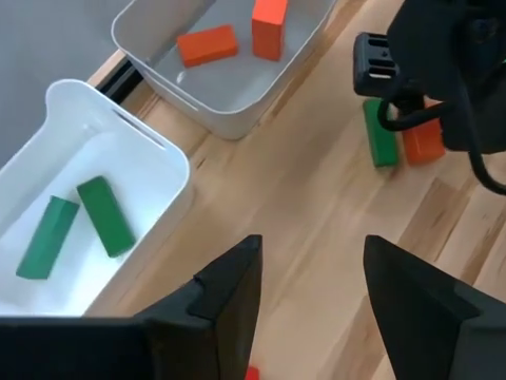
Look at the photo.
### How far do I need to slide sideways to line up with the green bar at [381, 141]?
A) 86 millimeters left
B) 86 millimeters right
B

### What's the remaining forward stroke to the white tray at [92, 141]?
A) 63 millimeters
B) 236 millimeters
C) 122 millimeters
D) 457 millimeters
B

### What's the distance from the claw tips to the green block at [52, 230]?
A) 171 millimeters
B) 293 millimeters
B

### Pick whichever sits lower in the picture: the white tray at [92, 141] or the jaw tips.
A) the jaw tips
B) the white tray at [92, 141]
A

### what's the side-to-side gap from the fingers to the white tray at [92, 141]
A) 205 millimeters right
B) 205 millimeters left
B

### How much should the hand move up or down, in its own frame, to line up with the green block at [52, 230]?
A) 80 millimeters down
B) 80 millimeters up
A

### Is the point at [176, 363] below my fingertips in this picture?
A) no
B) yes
B

